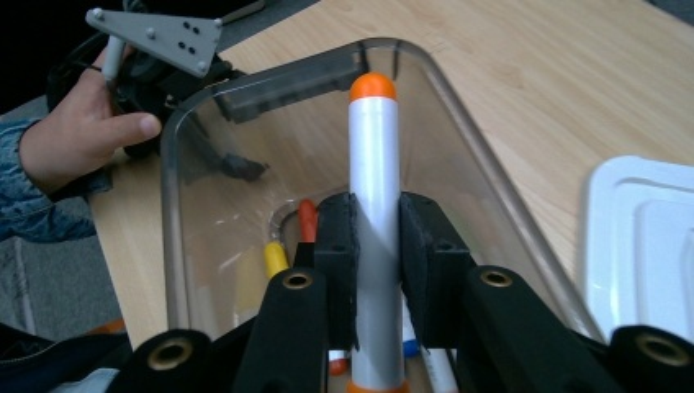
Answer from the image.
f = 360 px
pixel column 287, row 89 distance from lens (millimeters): 225
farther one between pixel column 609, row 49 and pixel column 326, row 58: pixel column 609, row 49
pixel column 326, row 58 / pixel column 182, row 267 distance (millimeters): 146
